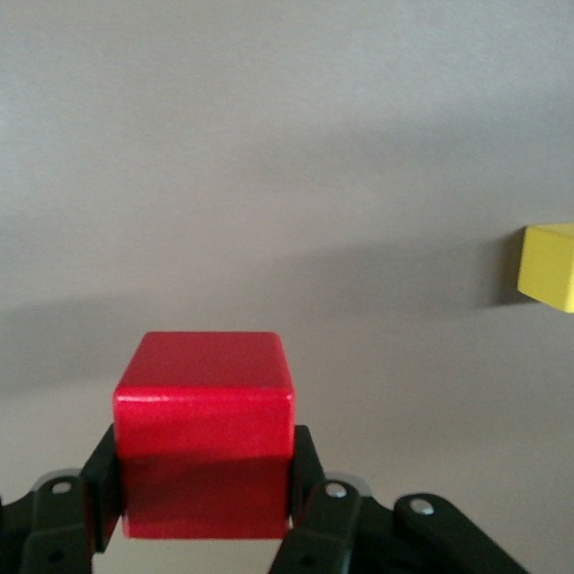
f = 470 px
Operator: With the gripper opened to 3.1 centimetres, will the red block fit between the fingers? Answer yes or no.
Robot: no
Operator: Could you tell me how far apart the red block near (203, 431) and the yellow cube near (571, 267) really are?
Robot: 27.6 centimetres
